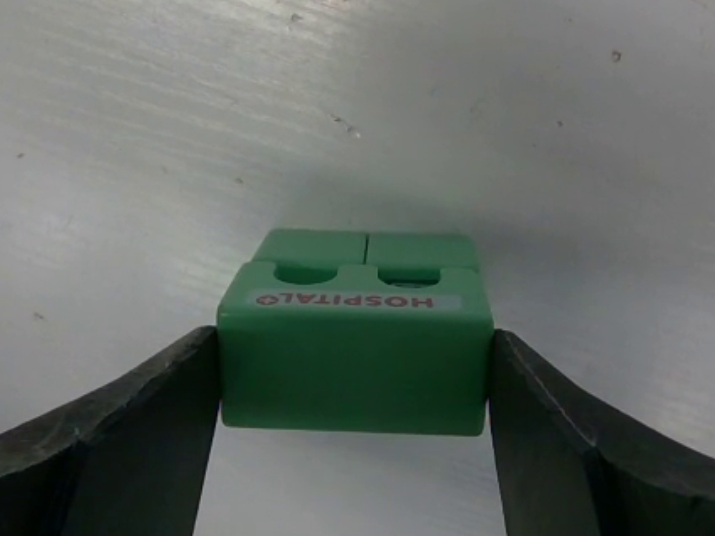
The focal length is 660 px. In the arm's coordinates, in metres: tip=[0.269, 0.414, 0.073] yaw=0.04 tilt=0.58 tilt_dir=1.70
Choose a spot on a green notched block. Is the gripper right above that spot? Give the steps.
Green notched block: pixel (358, 332)
Spot straight below the gripper: (353, 346)
Gap right in the image ≈ 0.001 m
Gap up in the image ≈ 0.007 m
Image right, in the arm's axes = (cos(yaw), sin(yaw)) = (cos(0.04), sin(0.04)) = (0.999, 0.040)
Image up, in the arm's axes = (-sin(yaw), cos(yaw)) = (-0.040, 0.999)
Move = gap right * image right + gap up * image up = 0.001 * (0.999, 0.040) + 0.007 * (-0.040, 0.999) = (0.001, 0.007) m
Target = tip + move = (0.269, 0.414) + (0.001, 0.007) = (0.270, 0.421) m
Distance to move = sqrt(0.001^2 + 0.007^2) = 0.007 m
Lined up (within 0.02 m)? 0.007 < 0.02, so yes
